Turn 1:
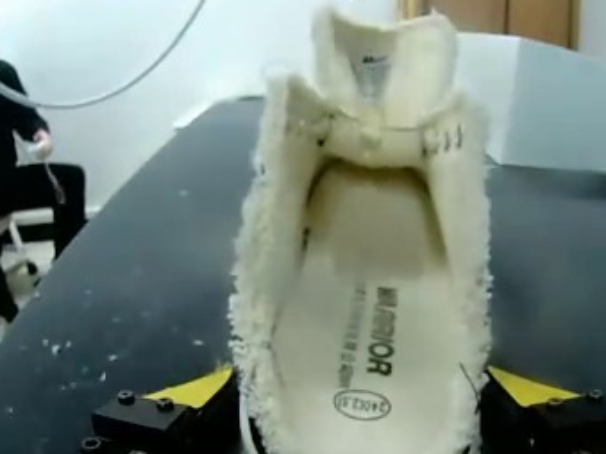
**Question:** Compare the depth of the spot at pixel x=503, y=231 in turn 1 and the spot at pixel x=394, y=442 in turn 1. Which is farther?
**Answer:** The spot at pixel x=503, y=231 in turn 1.

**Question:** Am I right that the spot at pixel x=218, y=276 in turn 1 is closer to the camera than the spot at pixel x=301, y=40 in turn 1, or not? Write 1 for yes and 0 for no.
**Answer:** 1

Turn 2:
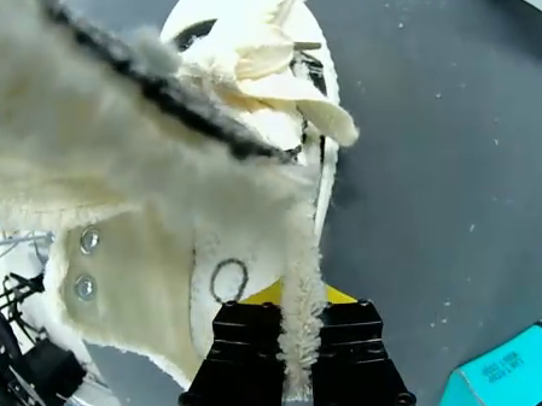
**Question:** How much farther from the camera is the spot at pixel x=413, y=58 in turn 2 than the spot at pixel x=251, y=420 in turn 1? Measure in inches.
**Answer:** 1.4 inches.

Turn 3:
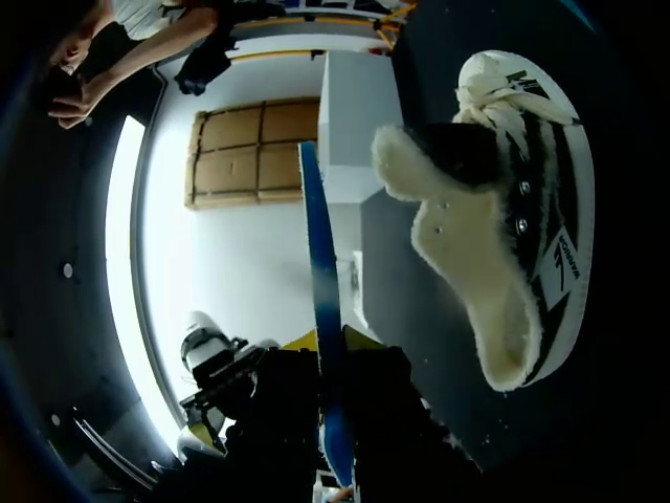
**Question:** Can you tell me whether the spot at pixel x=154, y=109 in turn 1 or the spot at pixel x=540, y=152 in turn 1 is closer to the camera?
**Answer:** The spot at pixel x=540, y=152 in turn 1.

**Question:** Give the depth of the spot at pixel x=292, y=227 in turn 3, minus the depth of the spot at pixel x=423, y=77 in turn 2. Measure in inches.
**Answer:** 56.0 inches.

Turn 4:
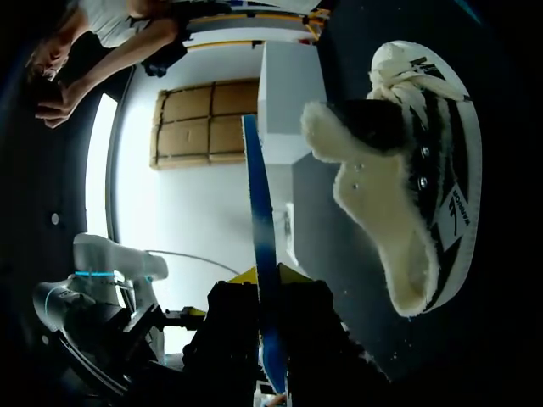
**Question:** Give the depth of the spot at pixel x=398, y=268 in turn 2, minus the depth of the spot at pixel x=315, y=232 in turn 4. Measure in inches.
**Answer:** -13.1 inches.

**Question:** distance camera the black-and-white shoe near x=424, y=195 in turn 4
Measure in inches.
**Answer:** 2.6 inches.

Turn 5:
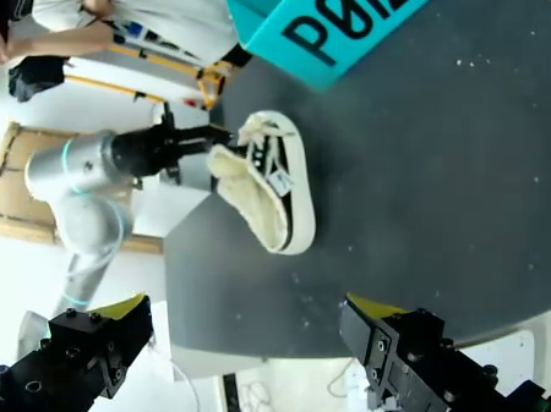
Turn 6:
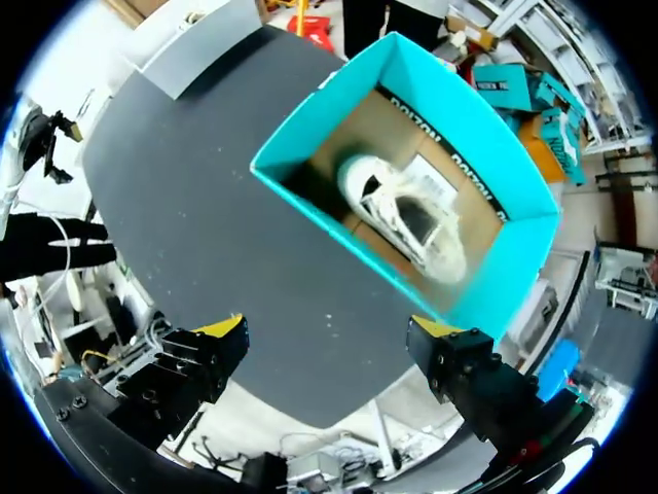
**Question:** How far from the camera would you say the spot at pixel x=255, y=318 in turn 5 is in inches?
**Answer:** 17.1 inches.

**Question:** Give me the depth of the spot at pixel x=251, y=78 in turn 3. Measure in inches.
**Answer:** 56.3 inches.

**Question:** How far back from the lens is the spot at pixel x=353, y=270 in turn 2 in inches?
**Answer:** 6.0 inches.

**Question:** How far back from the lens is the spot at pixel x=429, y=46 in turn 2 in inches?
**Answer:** 4.8 inches.

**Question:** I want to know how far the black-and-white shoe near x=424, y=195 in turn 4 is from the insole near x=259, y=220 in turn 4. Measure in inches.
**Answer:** 3.4 inches.

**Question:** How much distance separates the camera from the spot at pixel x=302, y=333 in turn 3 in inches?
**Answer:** 63.0 inches.

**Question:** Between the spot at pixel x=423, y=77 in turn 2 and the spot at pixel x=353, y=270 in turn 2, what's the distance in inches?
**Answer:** 5.3 inches.

